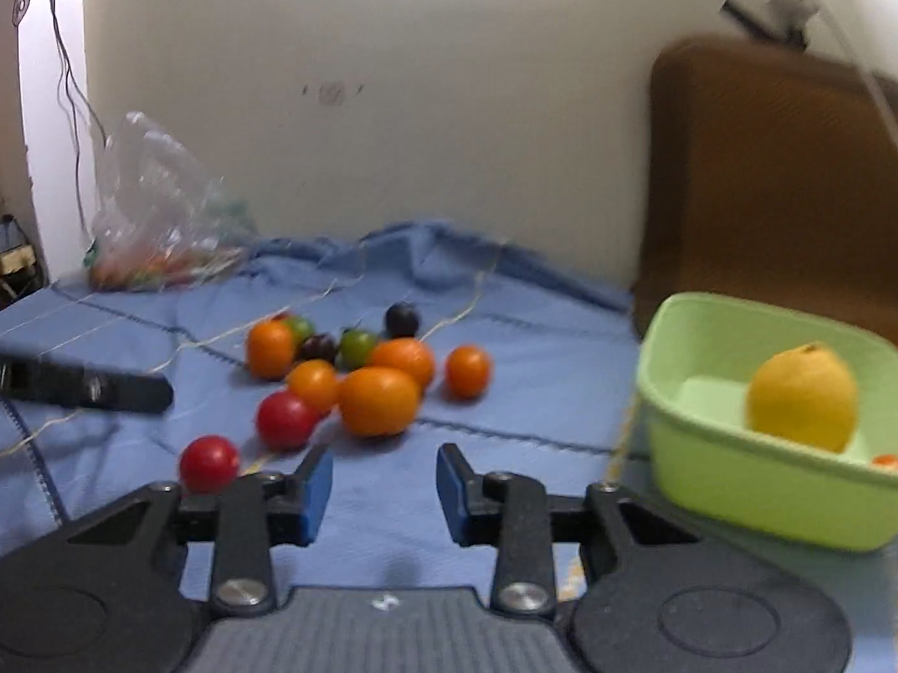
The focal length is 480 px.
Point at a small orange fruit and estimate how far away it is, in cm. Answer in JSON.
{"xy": [377, 400], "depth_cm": 23.2}
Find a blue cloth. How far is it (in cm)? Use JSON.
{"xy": [562, 345], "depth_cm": 34.3}
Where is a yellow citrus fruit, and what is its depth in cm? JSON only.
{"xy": [787, 400], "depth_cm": 15.6}
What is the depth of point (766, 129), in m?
0.289
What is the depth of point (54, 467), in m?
0.228
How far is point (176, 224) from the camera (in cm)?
54.8
